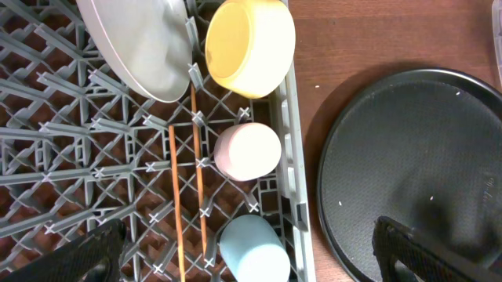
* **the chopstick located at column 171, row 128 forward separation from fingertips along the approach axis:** 0.244 metres.
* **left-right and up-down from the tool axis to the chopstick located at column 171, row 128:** 0.107 metres to the left / 0.062 metres down.
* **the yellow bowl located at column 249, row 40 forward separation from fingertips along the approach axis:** 0.198 metres.
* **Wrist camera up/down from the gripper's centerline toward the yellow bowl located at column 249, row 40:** Up.
